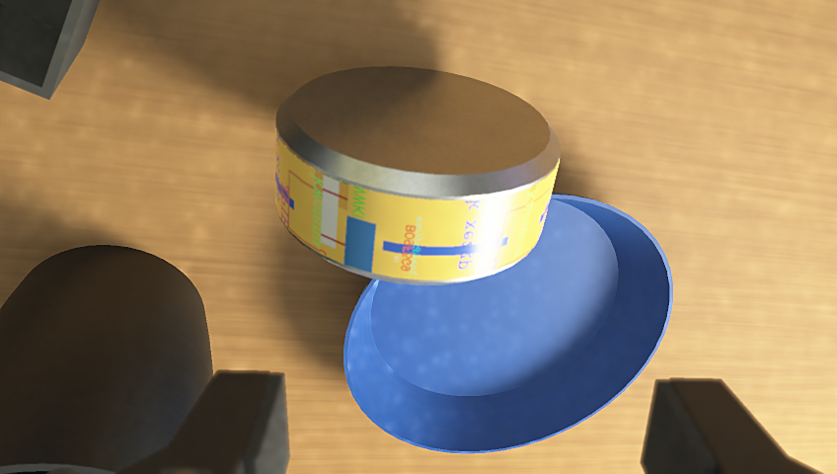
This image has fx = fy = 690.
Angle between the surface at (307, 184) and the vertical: 37°
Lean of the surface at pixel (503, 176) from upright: 41°
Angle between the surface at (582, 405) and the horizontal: 65°
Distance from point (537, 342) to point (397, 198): 17.5 cm
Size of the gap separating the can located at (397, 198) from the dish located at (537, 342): 0.5 cm
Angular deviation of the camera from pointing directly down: 36°
